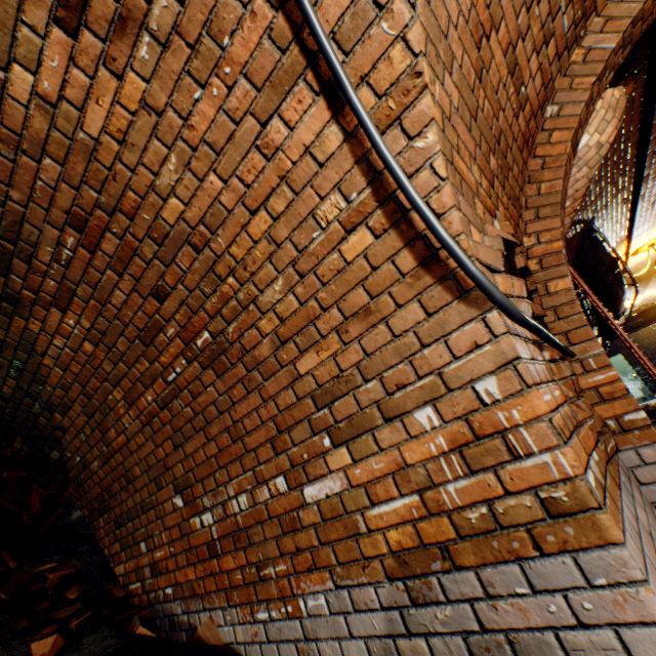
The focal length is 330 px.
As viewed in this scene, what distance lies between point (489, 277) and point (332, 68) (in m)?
0.93

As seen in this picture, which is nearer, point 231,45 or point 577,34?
point 231,45

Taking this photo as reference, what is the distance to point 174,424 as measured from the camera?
2301 mm

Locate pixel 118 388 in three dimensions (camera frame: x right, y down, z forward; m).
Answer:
(-1.59, 0.46, 2.48)

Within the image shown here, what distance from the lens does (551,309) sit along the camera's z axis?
7.13 ft

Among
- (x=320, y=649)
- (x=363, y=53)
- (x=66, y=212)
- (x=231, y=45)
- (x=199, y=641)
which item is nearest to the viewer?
(x=363, y=53)

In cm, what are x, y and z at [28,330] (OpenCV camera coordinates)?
(-219, 2, 240)

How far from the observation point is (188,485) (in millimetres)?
2303

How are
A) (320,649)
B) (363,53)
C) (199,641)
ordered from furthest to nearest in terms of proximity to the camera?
(199,641) > (320,649) > (363,53)

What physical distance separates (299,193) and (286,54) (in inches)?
18.6

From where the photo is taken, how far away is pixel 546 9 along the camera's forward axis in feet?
5.99

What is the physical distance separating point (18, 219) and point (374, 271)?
78.8 inches

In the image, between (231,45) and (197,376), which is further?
(197,376)

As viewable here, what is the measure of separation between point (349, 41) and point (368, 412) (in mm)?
1393

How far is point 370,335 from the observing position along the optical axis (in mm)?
1400

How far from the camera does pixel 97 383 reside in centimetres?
255

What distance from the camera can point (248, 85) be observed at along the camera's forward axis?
50.7 inches

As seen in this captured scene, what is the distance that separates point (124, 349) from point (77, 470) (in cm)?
199

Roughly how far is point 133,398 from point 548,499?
8.42 feet

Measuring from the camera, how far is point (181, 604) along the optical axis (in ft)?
7.63

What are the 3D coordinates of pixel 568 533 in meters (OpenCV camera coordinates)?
(0.72, 0.62, 0.99)

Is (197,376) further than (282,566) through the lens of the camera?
Yes

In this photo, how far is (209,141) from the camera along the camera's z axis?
1.43 meters
